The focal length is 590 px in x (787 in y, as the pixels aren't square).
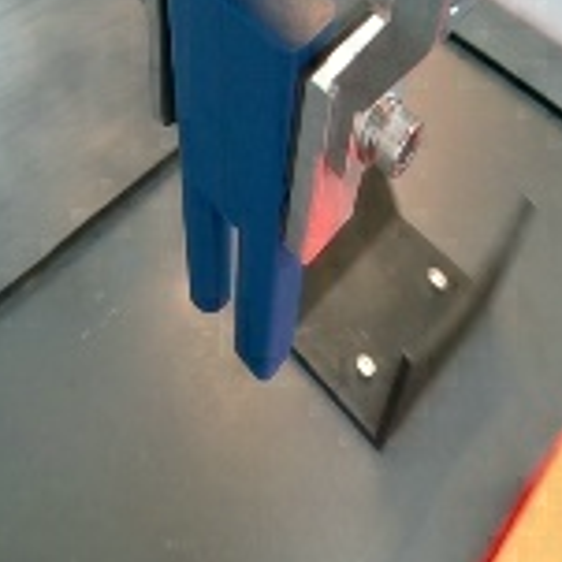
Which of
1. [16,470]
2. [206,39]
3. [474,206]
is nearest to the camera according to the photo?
[206,39]

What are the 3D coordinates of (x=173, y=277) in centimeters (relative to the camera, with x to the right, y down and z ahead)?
(-7.5, -0.2, 40.1)

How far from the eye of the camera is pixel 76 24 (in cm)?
40.2

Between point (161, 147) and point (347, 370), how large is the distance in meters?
0.19

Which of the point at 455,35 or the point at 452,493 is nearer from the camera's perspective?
the point at 452,493

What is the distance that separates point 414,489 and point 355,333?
0.08 metres

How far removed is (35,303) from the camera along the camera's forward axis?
0.38 m

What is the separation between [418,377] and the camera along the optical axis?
0.33m

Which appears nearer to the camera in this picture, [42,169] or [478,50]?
[42,169]

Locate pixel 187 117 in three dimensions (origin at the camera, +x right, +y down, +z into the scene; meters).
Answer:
(-0.022, -0.029, 0.137)

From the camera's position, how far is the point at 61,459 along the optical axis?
0.33 m

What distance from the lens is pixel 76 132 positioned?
0.40 m

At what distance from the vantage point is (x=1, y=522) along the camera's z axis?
0.31 meters

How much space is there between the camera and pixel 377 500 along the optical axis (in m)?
0.34

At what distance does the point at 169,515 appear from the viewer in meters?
0.32

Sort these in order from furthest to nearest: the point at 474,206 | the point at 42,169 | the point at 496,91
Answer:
1. the point at 496,91
2. the point at 474,206
3. the point at 42,169

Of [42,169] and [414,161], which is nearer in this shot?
[42,169]

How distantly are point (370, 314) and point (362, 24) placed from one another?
0.960 feet

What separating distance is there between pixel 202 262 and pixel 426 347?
169 millimetres

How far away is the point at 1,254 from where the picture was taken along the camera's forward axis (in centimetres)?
37.2

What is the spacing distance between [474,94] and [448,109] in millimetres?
30

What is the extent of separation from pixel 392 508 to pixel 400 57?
268 millimetres

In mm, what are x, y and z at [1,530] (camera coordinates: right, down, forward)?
(-156, 105, 309)
